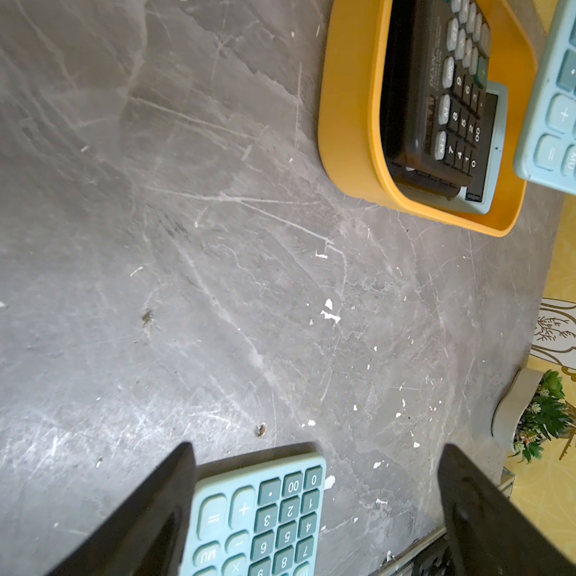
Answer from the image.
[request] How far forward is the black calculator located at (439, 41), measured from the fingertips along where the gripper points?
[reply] The black calculator located at (439, 41) is 17.6 cm ahead.
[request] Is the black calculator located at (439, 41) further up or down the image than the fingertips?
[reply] The black calculator located at (439, 41) is further up in the image.
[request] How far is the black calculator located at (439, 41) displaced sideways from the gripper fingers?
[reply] Best guess: 7.8 cm right.
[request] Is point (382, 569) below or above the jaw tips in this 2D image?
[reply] In the 2D image, point (382, 569) is below the jaw tips.
